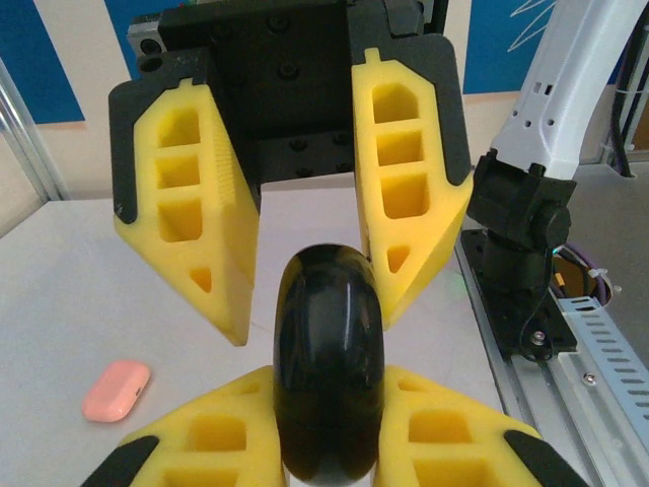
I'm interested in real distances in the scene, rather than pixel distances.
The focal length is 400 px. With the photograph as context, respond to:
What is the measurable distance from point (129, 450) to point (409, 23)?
109 mm

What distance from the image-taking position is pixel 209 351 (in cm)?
41.0

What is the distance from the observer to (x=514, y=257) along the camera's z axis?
39.5cm

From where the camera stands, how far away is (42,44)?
63.7 cm

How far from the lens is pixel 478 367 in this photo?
36.5cm

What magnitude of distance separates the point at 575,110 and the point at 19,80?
32.29 inches

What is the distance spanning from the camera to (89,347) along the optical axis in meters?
0.429

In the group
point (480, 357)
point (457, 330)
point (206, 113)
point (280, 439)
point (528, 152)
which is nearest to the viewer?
point (280, 439)

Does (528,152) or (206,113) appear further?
(528,152)

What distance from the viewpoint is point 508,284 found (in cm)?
41.4

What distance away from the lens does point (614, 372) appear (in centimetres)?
34.7

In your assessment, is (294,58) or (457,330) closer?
(294,58)

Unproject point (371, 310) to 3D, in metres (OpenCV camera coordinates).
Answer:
(0.008, 0.012, 0.069)

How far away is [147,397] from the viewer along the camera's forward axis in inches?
14.62

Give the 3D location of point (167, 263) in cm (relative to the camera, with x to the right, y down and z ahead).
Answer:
(-3.6, 0.5, 9.2)

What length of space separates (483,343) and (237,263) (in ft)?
1.137

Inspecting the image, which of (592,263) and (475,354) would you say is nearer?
(475,354)

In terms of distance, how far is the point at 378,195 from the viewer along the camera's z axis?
0.092 metres

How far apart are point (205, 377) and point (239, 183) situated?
31.7 cm

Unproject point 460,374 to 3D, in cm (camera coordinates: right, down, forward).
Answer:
(12.3, 12.1, 36.1)

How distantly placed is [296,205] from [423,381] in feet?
1.878

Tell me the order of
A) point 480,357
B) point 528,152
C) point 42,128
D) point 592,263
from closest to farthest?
point 528,152 < point 480,357 < point 592,263 < point 42,128
